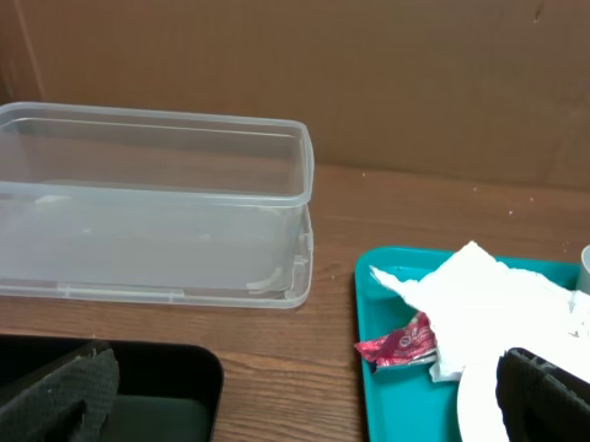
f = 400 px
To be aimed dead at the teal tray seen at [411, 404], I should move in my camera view down.
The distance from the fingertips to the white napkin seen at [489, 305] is 28 cm.
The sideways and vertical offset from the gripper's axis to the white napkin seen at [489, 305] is 15 cm to the right and 14 cm down.
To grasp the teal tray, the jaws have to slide right.
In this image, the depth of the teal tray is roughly 27 cm.
